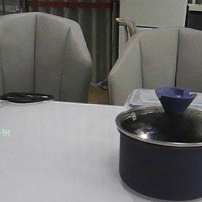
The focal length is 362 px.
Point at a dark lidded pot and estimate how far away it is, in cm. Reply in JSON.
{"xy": [174, 153], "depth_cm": 47.3}
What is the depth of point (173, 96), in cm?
50.5
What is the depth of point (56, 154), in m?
0.64
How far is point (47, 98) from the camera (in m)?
0.95
